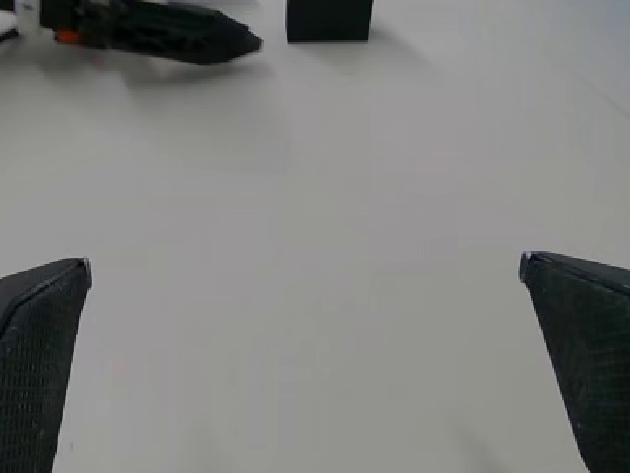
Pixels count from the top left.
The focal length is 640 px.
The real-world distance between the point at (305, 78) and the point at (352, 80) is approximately 0.9 in.
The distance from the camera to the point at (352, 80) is 12.7 in.
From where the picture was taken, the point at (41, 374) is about 3.1 in away.
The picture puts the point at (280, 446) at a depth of 7.5 in.
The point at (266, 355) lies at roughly 8.4 in from the camera.
